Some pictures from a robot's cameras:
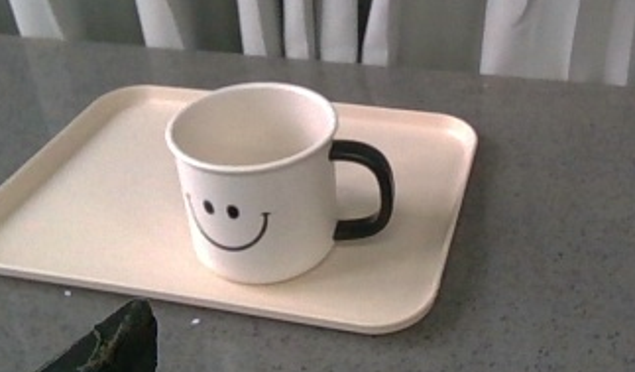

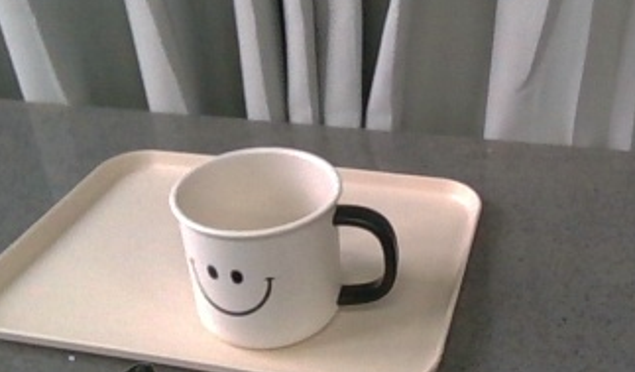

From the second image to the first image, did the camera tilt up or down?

down

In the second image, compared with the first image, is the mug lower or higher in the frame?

lower

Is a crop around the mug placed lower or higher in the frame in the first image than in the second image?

higher

